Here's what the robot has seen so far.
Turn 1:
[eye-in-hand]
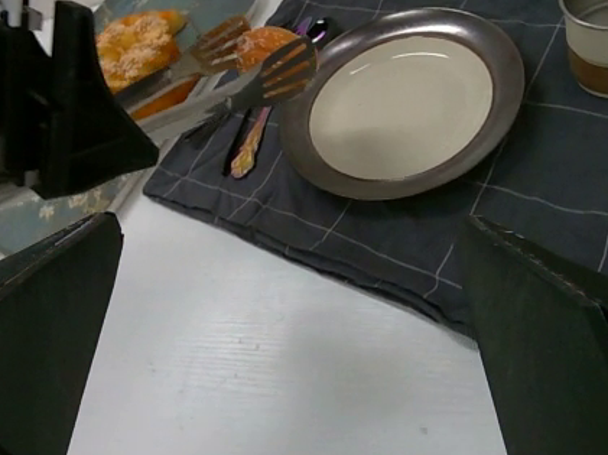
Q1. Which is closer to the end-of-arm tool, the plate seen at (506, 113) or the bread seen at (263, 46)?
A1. bread

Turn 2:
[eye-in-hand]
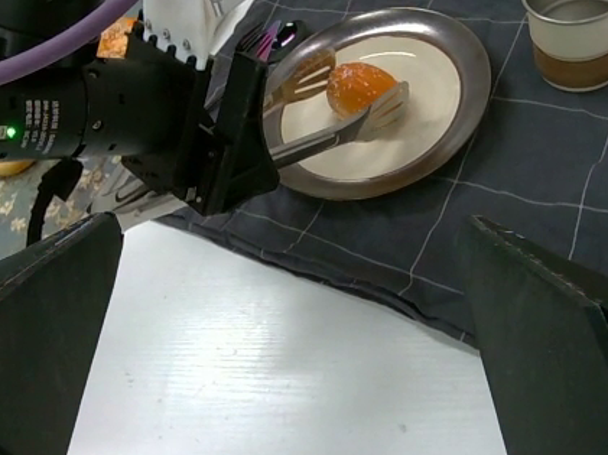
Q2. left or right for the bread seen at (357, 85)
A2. right

